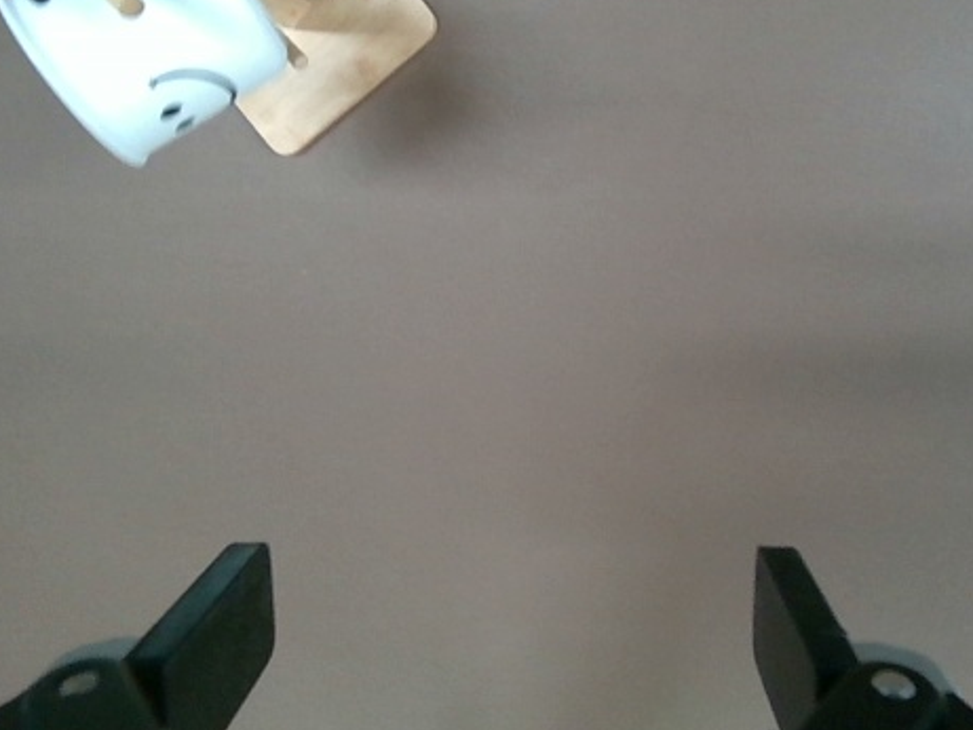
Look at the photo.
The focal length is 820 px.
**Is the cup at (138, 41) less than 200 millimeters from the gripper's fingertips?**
No

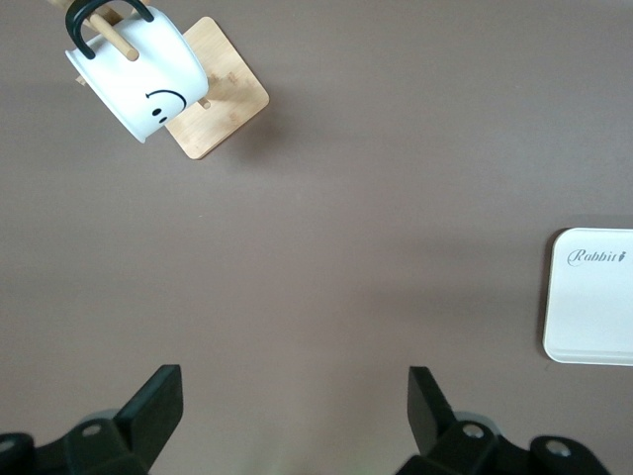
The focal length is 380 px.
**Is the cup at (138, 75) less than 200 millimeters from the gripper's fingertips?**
No

